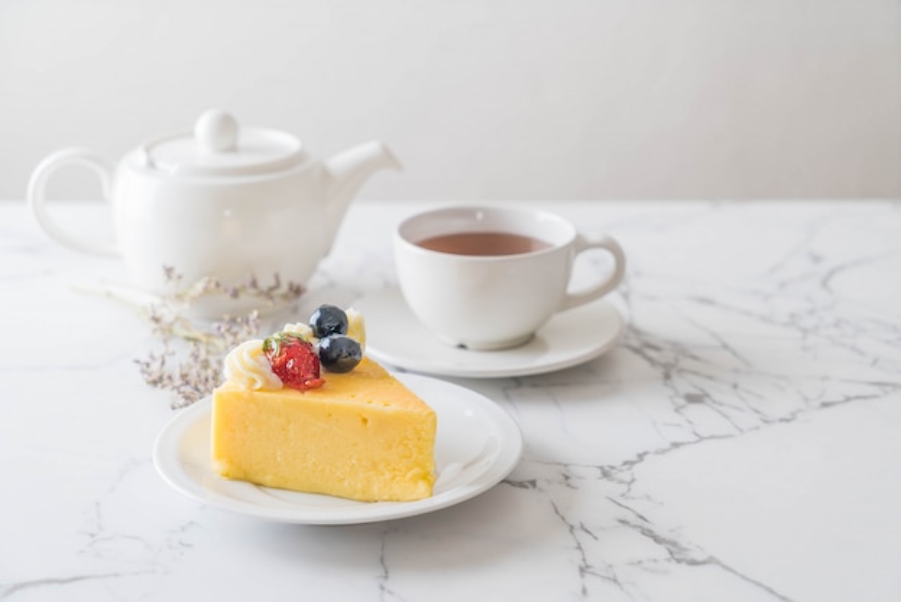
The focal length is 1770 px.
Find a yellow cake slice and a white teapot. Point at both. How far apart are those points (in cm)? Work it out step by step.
Yellow cake slice: at (327, 434), depth ≈ 78.2 cm
White teapot: at (218, 205), depth ≈ 94.8 cm
Offset in the image plane ≈ 13.1 cm
Depth offset = 94.8 - 78.2 = 16.6 cm
Total distance = sqrt(offset in the image plane^2 + depth offset^2) = sqrt(13.1^2 + 16.6^2) = 21.1 cm
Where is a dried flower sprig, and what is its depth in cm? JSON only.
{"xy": [195, 336], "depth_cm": 93.5}
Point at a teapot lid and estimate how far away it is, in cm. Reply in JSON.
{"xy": [222, 150], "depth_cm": 97.3}
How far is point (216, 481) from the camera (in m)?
0.779
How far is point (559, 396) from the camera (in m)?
0.893
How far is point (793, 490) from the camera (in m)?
0.797
